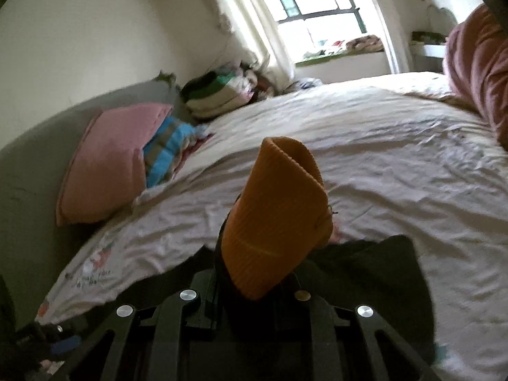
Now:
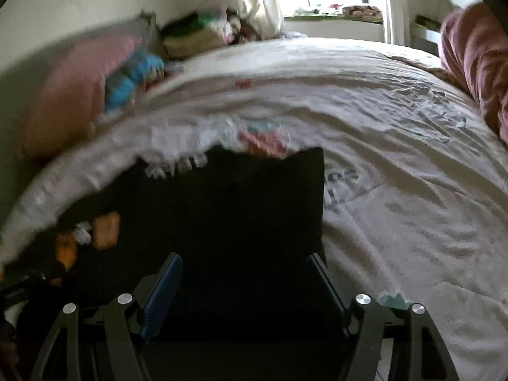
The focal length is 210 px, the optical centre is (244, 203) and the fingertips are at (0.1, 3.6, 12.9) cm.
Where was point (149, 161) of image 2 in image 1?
[214, 249]
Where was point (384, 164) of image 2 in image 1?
[423, 235]
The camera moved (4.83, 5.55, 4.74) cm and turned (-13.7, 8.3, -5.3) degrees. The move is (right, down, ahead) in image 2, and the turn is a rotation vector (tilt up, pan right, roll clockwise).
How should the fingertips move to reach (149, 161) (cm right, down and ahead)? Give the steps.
Same point in image 1: (214, 249)
Lens distortion: too large to triangulate
Estimated depth ≈ 31.1 cm
Right of the camera ≈ -15.4 cm
Down from the camera ≈ -6.8 cm
Offset = (right, down, depth) - fingertips = (-15.4, -6.8, 31.1) - (0.1, 3.6, 12.9) = (-15.5, -10.4, 18.2) cm
Would the fingertips close on that exact spot? no
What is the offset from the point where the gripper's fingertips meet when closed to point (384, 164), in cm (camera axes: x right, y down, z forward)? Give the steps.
Same point in image 1: (423, 235)
Lens distortion: too large to triangulate
Estimated depth ≈ 20.0 cm
Right of the camera ≈ 16.2 cm
Down from the camera ≈ -4.5 cm
Offset = (right, down, depth) - fingertips = (16.2, -4.5, 20.0) - (0.1, 3.6, 12.9) = (16.1, -8.1, 7.1) cm
Would the fingertips close on that exact spot? no
